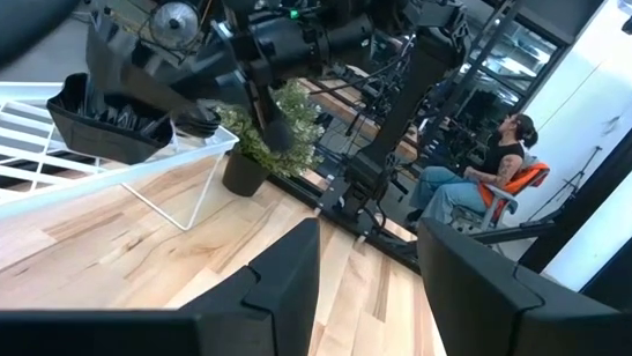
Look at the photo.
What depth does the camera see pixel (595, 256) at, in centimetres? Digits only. 300.8
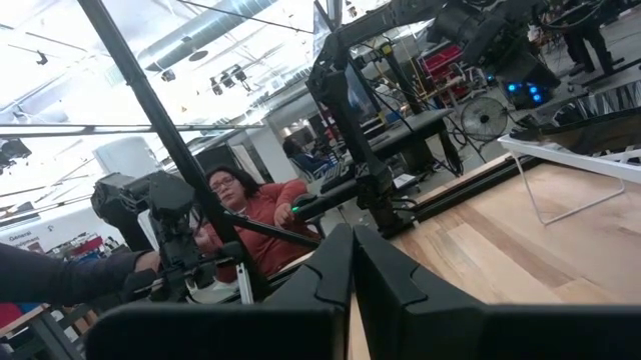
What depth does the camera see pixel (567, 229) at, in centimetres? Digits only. 45.7
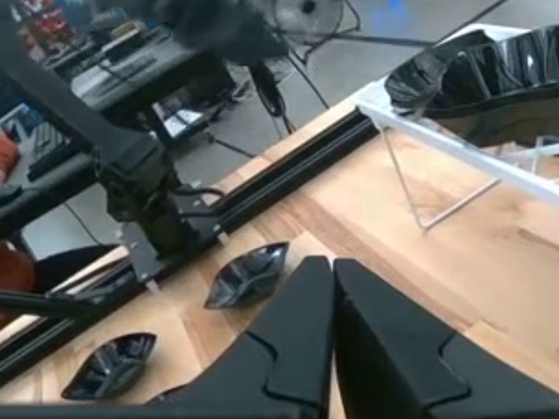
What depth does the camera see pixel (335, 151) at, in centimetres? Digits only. 77.5
